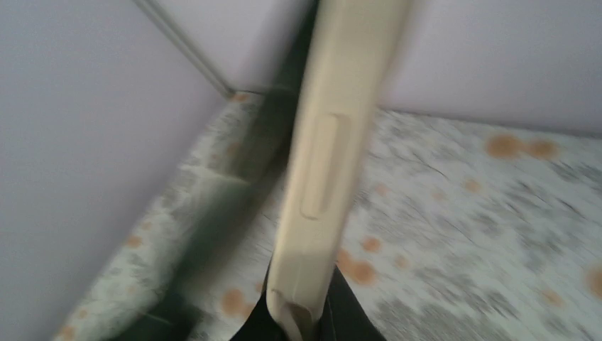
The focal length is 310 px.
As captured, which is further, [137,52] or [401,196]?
[137,52]

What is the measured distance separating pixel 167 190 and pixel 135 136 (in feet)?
0.460

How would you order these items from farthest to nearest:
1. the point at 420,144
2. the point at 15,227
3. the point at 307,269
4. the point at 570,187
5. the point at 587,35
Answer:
1. the point at 15,227
2. the point at 420,144
3. the point at 570,187
4. the point at 587,35
5. the point at 307,269

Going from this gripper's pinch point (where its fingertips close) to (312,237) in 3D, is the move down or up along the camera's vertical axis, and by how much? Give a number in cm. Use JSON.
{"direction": "up", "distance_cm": 2.1}

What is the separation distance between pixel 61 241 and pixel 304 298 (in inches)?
30.19

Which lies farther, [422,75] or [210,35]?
[210,35]

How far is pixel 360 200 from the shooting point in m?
0.442

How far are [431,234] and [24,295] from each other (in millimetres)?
775

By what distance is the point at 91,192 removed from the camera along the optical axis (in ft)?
2.116

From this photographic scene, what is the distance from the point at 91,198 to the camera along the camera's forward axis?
64.8cm

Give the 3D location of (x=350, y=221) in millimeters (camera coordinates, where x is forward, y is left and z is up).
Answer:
(432, -68, -68)

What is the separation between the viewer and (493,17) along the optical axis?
29.6 centimetres

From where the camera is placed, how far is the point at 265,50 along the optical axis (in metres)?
0.578

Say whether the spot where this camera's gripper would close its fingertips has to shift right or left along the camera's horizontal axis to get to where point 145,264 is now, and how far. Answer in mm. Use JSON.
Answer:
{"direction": "left", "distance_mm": 306}

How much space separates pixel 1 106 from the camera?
0.513 m

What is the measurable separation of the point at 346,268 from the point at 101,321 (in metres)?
0.487

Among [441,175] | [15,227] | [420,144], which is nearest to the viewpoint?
[441,175]

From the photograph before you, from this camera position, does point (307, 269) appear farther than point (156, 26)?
No

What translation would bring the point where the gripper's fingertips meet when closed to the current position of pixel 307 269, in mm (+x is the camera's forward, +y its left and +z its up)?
(-34, 1, 14)

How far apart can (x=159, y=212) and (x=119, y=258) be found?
12.5 cm

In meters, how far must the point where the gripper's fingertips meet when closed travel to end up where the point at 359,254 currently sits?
0.324

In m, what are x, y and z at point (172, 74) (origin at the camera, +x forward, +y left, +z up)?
(0.702, 0.300, 0.229)

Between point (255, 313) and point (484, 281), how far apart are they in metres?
0.341

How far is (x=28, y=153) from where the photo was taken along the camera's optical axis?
0.554m

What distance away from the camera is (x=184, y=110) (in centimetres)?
74.5

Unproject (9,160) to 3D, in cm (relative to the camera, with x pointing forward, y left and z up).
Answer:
(53.8, 52.2, 2.3)

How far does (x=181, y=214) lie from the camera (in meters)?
0.616
